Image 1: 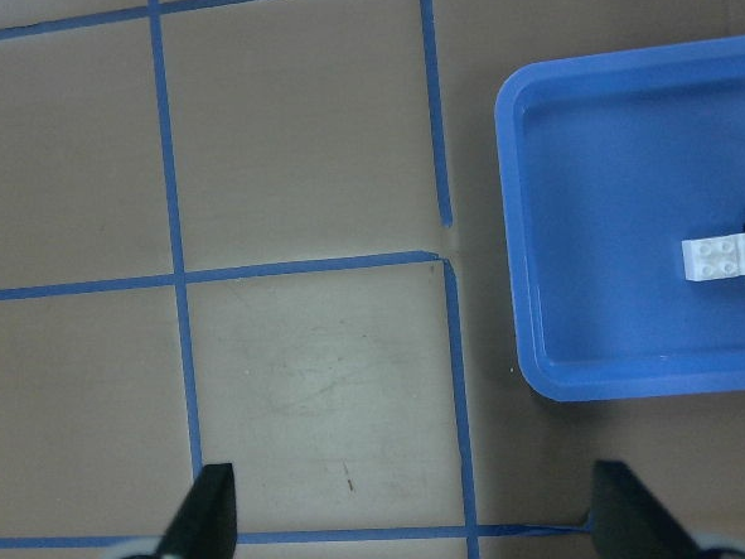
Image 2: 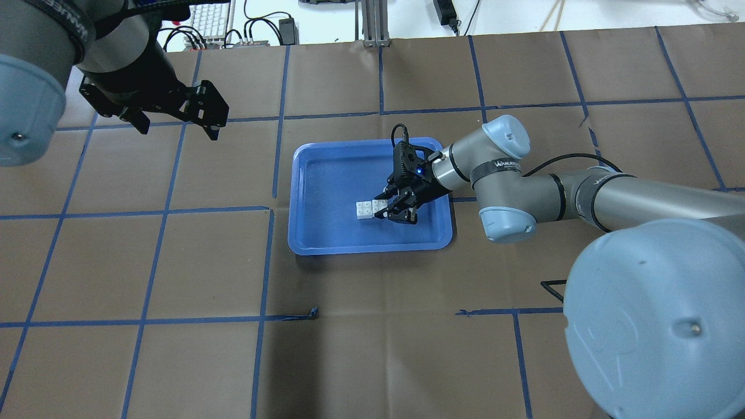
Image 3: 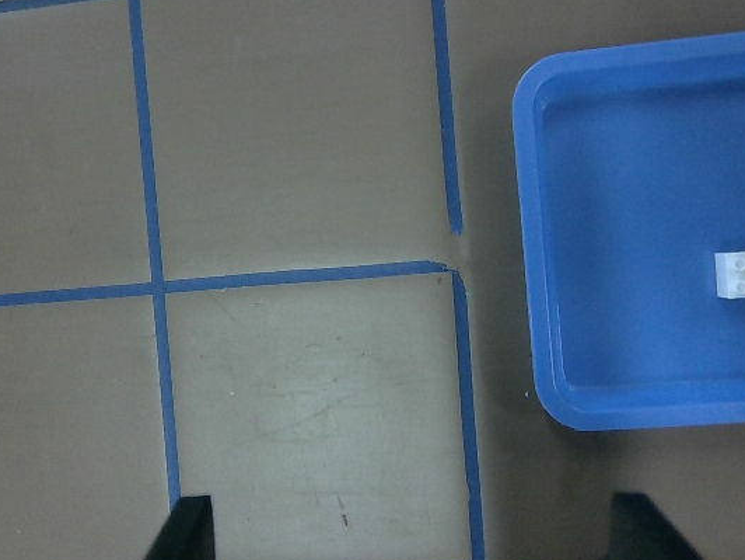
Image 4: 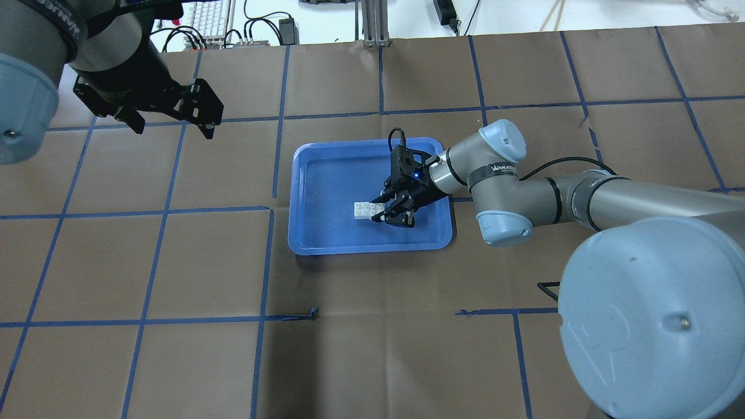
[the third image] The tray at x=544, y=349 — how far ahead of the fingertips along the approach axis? Roughly 29.7 cm.
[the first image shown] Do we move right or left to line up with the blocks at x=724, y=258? Easy: right.
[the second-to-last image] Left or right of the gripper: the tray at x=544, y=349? I'd say right.
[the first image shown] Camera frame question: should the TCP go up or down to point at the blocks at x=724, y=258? Camera frame says up.
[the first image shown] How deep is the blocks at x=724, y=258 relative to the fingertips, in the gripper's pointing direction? Close to 29.7 cm.
